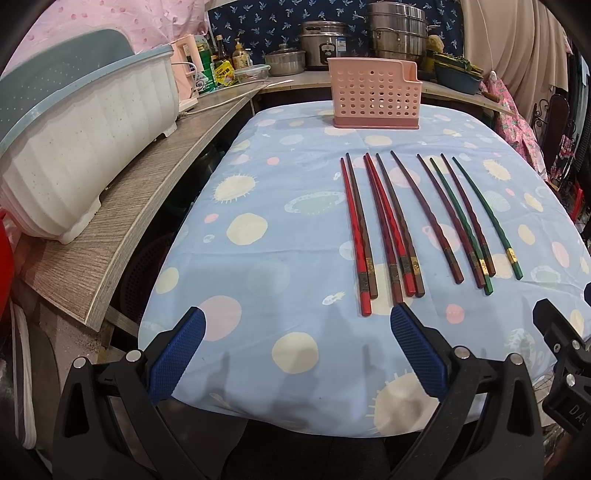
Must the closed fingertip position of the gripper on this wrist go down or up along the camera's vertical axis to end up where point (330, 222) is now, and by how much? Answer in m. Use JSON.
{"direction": "up", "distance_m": 0.054}

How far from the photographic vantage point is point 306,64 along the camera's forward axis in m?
0.816

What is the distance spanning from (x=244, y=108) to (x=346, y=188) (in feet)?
1.867

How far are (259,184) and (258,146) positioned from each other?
13.1 cm

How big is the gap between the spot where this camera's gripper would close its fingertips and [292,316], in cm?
5.7

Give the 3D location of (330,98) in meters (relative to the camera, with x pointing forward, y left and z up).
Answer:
(0.666, -0.118, 0.482)

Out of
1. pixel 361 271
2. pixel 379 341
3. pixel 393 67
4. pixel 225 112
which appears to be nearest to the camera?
pixel 379 341

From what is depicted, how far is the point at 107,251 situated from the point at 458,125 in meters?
0.698

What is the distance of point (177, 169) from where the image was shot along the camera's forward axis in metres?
0.260

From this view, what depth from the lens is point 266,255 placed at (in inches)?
8.90

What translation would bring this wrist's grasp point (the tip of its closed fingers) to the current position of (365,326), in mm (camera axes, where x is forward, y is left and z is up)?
(35, -55, -34)

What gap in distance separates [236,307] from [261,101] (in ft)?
2.701

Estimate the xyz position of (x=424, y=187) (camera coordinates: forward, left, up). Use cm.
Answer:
(26.3, -17.2, 7.0)

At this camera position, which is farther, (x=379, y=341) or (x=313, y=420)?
(x=379, y=341)

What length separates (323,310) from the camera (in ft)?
0.590

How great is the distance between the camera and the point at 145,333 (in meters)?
0.180

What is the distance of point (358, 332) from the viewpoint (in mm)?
163

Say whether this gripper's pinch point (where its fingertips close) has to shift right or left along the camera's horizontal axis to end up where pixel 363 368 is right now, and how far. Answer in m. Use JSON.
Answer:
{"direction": "right", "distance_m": 0.050}

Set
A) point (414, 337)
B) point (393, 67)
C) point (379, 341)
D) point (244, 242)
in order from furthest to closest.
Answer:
point (393, 67), point (244, 242), point (379, 341), point (414, 337)

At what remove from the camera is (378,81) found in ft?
1.064

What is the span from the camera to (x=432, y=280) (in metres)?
0.180

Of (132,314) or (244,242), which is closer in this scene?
(244,242)

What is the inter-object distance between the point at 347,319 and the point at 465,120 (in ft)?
2.056

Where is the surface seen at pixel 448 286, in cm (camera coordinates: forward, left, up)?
(17.2, -14.0, -4.4)

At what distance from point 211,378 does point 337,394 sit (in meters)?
0.098

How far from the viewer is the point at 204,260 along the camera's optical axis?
231 millimetres

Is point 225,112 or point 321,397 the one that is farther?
point 225,112
